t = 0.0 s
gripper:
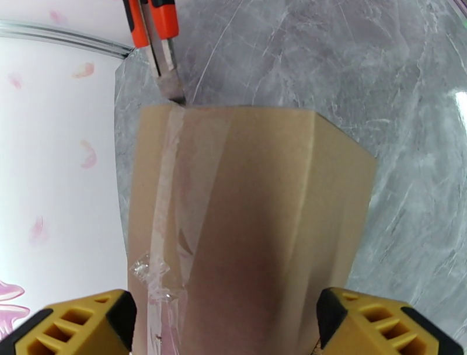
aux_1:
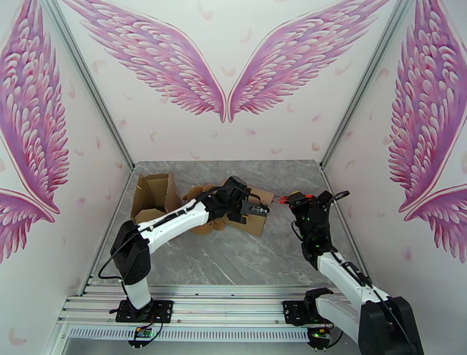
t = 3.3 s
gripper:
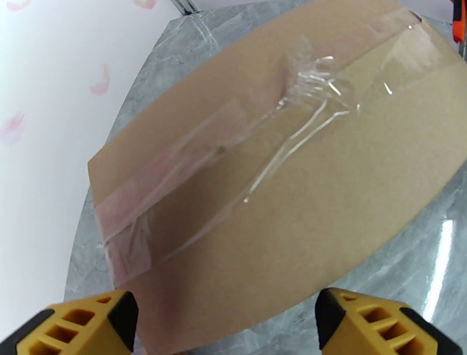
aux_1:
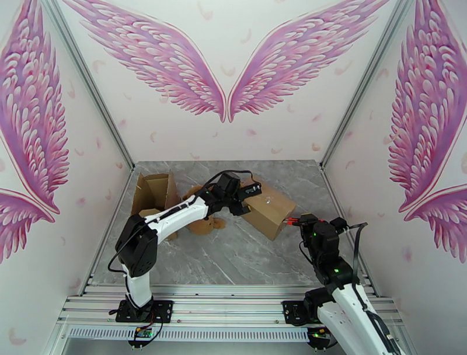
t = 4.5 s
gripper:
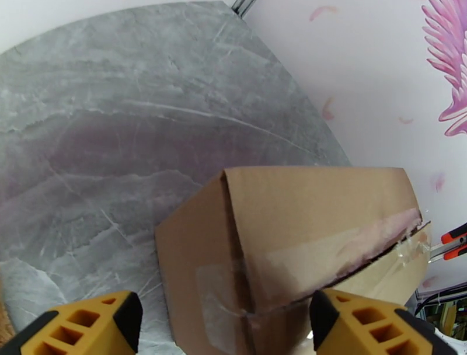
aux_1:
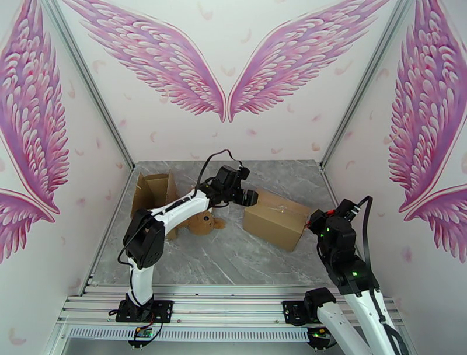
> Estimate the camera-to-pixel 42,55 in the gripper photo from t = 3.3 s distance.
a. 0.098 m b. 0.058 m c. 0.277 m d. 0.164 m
c
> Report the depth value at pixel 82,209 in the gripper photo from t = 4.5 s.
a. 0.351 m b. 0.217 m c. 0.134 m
b
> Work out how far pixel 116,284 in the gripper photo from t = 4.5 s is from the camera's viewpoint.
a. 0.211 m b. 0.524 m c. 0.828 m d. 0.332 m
a
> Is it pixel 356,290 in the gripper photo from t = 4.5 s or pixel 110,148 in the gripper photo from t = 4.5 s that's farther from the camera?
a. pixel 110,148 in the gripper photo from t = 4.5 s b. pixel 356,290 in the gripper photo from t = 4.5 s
a
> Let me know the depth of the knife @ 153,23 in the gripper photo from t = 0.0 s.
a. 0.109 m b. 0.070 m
a
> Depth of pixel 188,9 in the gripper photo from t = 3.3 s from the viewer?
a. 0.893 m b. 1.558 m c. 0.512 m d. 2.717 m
c
